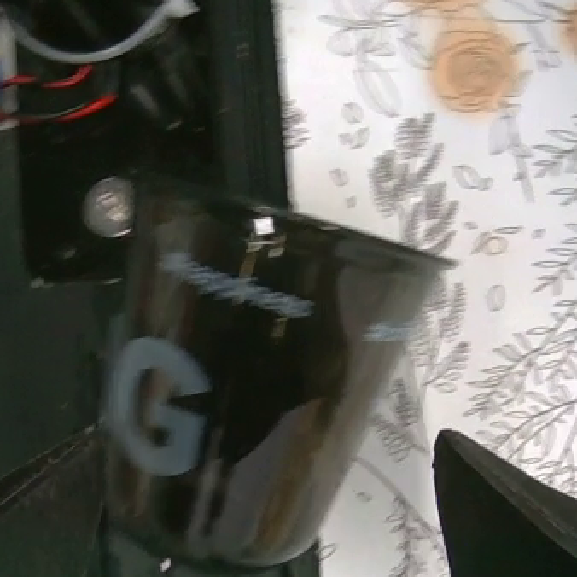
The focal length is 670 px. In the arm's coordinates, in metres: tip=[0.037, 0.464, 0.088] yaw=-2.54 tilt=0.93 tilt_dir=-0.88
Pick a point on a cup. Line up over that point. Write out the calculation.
Cup: at (263, 330)
Where the gripper would land: (267, 448)
Gap right in the picture ≈ 0.002 m
Gap up in the picture ≈ 0.025 m
Picture right, in the arm's axes = (cos(yaw), sin(yaw)) = (cos(-2.54), sin(-2.54)) = (-0.824, -0.566)
Picture up, in the arm's axes = (-sin(yaw), cos(yaw)) = (0.566, -0.824)
Move = gap right × picture right + gap up × picture up = 0.002 × (-0.824, -0.566) + 0.025 × (0.566, -0.824) = (0.013, -0.022) m
Target = tip + move = (0.037, 0.464) + (0.013, -0.022) = (0.050, 0.442) m
Length of the move = √(0.013² + (-0.022)²) = 0.026 m
Already lined up (within 0.02 m)? 0.026 ≥ 0.02, so no
